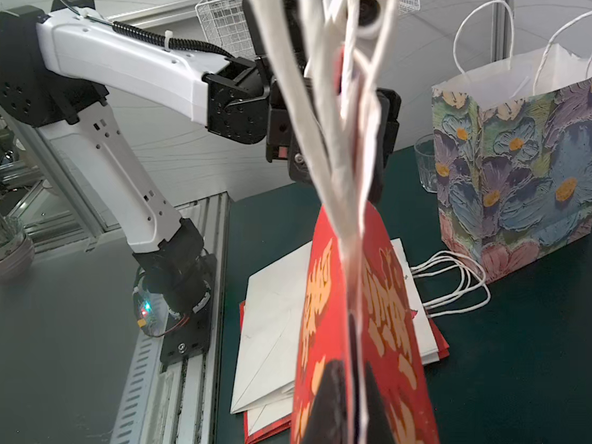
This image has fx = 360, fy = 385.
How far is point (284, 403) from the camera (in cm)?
44.4
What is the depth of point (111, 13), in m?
0.658
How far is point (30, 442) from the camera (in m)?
0.470
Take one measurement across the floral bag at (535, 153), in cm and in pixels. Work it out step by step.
Real span ≈ 29.7 cm
Opposite edges: (491, 63), (577, 239)
Span in pixels = √((577 - 491)² + (239 - 63)²) = 196 px
